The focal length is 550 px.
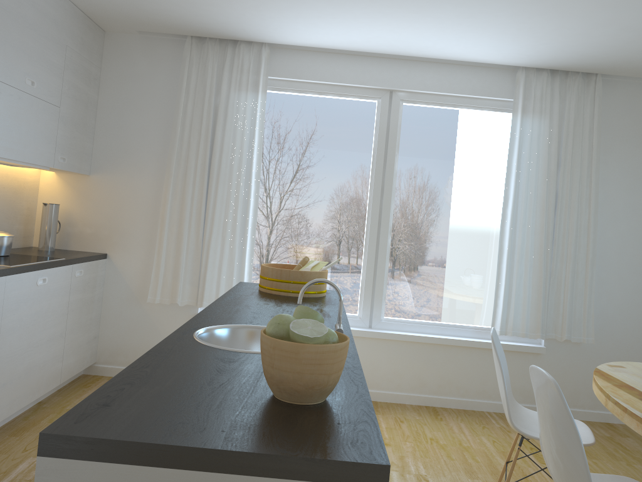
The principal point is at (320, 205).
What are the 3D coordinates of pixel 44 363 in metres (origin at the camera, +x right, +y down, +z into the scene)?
(-1.74, 0.99, 3.50)

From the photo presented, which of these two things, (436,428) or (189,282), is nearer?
(436,428)

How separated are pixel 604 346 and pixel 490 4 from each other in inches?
111

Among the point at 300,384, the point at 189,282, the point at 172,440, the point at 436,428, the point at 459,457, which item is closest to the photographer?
the point at 172,440

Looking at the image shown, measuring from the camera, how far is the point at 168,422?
41.1 inches

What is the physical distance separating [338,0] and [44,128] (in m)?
2.07

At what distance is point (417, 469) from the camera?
3168mm

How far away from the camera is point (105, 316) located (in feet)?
14.3

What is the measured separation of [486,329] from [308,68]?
2.52m

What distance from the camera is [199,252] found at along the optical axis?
14.1 ft

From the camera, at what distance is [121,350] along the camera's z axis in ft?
14.3

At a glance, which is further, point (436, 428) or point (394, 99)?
point (394, 99)

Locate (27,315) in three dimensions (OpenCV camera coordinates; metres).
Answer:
(-1.71, 0.64, 3.23)

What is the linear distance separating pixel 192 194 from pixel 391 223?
1588 millimetres

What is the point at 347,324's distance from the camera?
225cm

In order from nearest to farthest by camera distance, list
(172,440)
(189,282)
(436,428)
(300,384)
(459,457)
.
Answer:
(172,440) < (300,384) < (459,457) < (436,428) < (189,282)

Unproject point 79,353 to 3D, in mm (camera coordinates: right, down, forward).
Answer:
(-1747, 1065, 4021)

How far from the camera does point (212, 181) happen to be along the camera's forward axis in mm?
4285

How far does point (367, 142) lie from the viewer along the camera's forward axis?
14.7ft

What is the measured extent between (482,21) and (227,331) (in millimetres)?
2587

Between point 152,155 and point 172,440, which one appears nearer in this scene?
point 172,440

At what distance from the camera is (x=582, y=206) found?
4.33 metres

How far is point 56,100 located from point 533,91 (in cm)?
351
